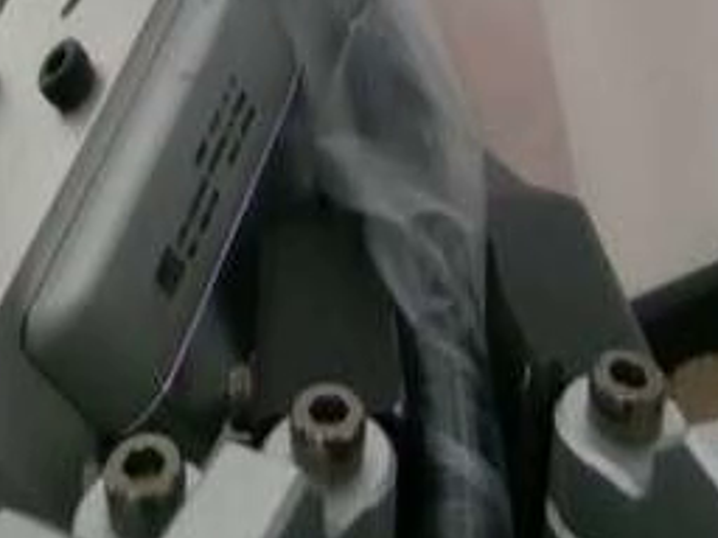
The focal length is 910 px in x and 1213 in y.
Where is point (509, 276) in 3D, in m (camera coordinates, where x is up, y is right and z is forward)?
(0.000, 0.017, 0.105)

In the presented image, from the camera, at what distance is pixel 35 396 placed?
114 mm

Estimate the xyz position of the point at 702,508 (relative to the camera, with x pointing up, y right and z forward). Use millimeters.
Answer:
(-15, 29, 80)

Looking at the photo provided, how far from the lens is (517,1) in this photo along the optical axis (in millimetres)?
294

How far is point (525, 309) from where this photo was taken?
101 mm

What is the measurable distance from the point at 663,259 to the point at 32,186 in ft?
1.469

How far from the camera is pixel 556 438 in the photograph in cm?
9.1

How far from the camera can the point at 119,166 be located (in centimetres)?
11.7

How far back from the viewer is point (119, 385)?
11.7cm

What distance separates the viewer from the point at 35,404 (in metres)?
0.114

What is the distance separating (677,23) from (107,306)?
39.0 centimetres

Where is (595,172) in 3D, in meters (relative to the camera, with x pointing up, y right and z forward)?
(0.039, 0.122, 0.479)

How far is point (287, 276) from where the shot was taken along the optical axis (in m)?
0.107

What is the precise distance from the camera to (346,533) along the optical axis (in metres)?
0.086

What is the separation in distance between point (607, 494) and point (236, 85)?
64mm

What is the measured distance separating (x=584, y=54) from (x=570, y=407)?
37.5cm

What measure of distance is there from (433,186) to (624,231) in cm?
40.9
